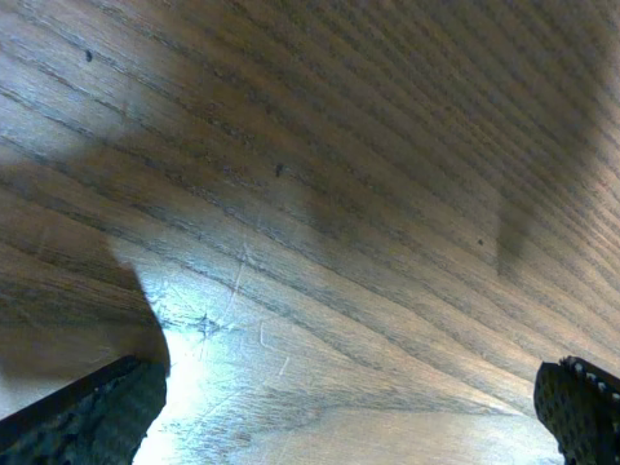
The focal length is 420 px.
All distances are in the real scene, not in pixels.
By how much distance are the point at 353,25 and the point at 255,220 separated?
46 mm

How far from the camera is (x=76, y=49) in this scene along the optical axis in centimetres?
7.6

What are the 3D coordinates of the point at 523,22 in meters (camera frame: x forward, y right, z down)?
(0.093, 0.050, -0.049)

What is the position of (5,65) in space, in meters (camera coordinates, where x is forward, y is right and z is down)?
(0.075, -0.050, -0.028)

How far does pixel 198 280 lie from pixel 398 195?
0.051 metres

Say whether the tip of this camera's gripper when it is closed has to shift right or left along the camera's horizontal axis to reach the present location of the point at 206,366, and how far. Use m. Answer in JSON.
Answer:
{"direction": "left", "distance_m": 0.034}

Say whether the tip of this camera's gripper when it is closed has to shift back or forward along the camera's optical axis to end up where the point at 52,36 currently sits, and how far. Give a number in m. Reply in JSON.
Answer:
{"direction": "back", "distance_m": 0.020}

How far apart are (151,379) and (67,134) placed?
0.057 m

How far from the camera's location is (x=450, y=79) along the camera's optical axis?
3.68 inches

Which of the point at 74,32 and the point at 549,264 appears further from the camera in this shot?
the point at 549,264

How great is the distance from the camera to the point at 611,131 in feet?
0.359

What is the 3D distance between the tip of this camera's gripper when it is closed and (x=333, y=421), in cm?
3.5

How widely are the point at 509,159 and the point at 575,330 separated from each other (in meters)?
0.073

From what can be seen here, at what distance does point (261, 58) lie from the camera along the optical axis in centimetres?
8.3

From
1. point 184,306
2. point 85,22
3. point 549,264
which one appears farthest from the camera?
point 549,264

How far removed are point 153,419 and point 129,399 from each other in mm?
15

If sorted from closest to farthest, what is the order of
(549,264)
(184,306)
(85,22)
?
1. (85,22)
2. (184,306)
3. (549,264)

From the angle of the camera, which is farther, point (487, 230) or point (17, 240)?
point (487, 230)

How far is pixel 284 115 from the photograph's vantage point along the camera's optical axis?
0.088 m

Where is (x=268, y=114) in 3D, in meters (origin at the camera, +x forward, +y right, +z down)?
(0.087, -0.008, -0.024)

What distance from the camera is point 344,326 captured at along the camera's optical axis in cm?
11.1

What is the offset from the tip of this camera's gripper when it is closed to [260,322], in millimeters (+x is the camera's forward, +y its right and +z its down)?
(10, -20, -12)

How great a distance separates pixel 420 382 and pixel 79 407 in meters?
0.090

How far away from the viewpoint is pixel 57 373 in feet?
0.318

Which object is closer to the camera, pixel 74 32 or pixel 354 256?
pixel 74 32

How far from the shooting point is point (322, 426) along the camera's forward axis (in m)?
0.122

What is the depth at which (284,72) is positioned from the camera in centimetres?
8.5
